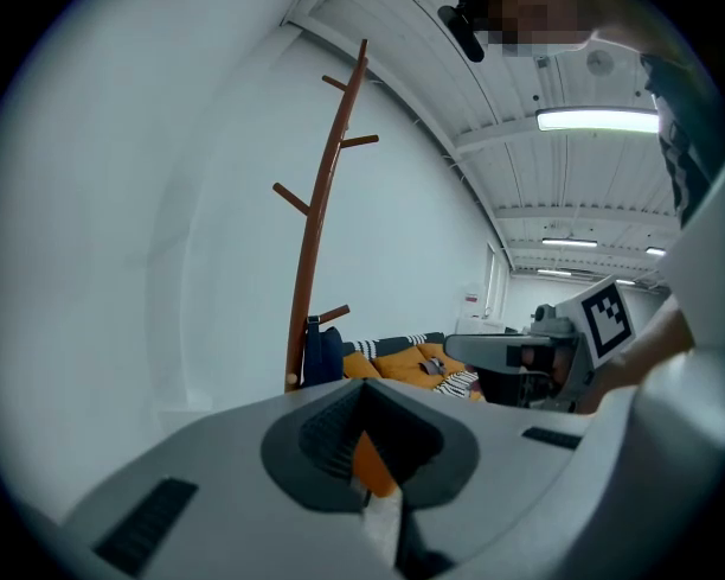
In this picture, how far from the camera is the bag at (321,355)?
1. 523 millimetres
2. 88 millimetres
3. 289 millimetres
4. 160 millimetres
3

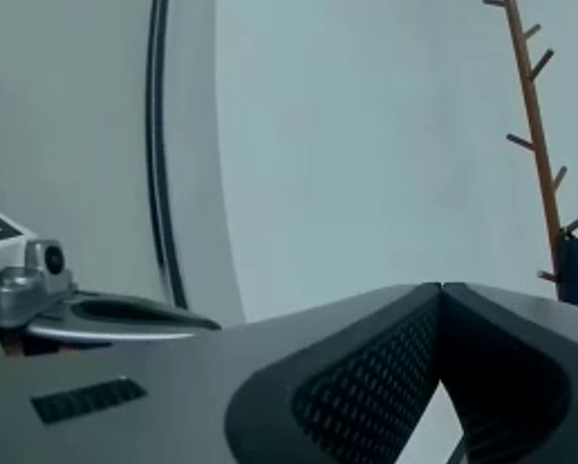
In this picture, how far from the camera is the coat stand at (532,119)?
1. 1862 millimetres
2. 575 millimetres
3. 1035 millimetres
2

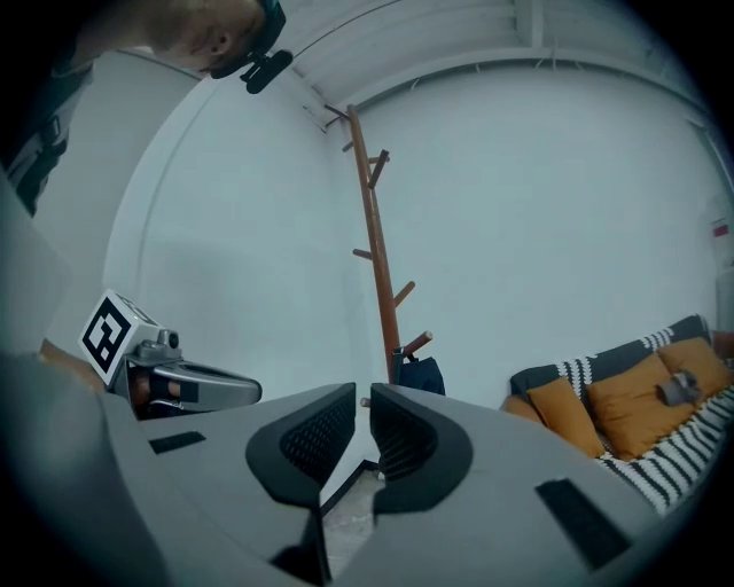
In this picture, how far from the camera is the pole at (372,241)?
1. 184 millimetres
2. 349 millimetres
2

